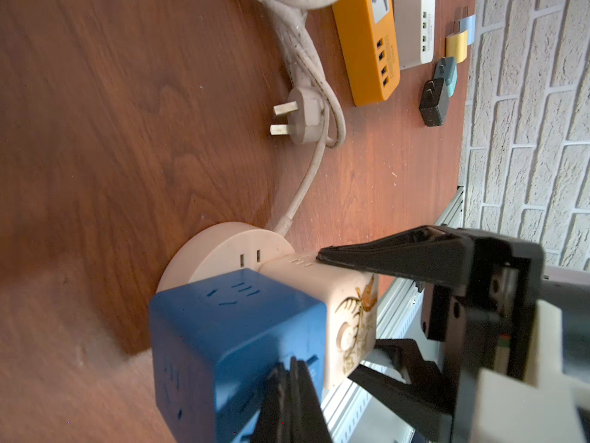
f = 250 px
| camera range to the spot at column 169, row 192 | 138 millimeters |
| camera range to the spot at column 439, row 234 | 144 millimeters |
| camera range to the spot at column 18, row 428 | 106 millimeters |
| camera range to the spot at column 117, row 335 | 129 millimeters |
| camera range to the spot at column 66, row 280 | 111 millimeters |
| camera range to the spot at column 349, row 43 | 224 millimeters |
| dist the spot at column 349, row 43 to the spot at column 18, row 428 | 313 millimeters |
